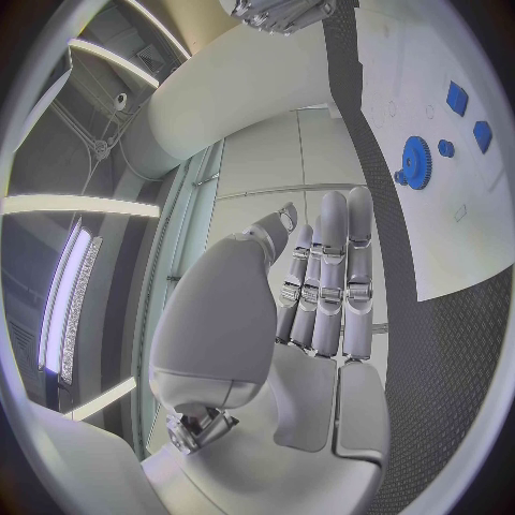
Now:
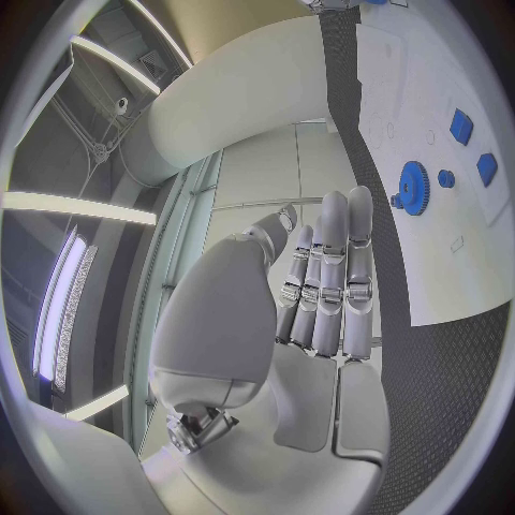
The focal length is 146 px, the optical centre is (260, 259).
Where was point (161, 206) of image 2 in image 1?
[164, 198]
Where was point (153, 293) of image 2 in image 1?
[159, 285]
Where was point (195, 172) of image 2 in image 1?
[197, 162]
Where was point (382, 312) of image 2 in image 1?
[388, 290]
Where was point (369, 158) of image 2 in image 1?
[372, 138]
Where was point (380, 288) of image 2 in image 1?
[385, 266]
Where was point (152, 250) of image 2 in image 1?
[157, 243]
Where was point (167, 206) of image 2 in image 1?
[170, 198]
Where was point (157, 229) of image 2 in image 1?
[160, 221]
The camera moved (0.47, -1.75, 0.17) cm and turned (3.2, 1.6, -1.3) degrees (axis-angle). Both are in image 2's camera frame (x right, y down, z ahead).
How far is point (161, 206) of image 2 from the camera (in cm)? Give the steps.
Same point in image 1: (164, 198)
Lens distortion: too large to triangulate
Depth by eye ≈ 159.6 cm
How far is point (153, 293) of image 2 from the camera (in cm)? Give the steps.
Same point in image 1: (159, 285)
Lens distortion: too large to triangulate
Depth by eye ≈ 144.7 cm
